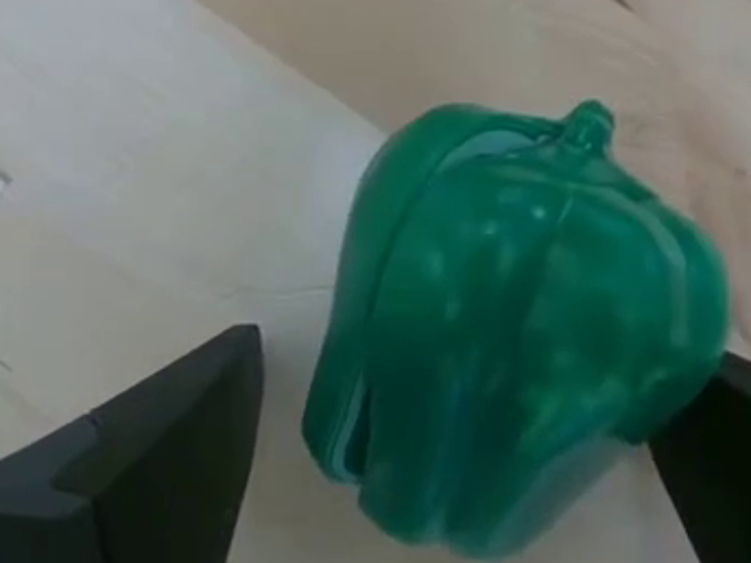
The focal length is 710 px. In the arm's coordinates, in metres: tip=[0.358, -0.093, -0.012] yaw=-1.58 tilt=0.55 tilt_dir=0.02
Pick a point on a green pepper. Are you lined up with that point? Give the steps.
Green pepper: pixel (527, 330)
Spot straight below the gripper: (452, 350)
Offset right in the picture ≈ 0.005 m
Offset up in the picture ≈ 0.002 m
Picture right, in the arm's axes = (cos(yaw), sin(yaw)) = (cos(-1.58), sin(-1.58)) = (-0.009, -1.000)
Picture up, in the arm's axes = (-sin(yaw), cos(yaw)) = (1.000, -0.009)
Move = offset right × picture right + offset up × picture up = 0.005 × (-0.009, -1.000) + 0.002 × (1.000, -0.009) = (0.002, -0.005) m
Goal = tip + move = (0.358, -0.093) + (0.002, -0.005) = (0.360, -0.098) m
Distance to move = √(0.002² + (-0.005)²) = 0.005 m
Lined up (within 0.02 m)? 0.005 < 0.02, so yes
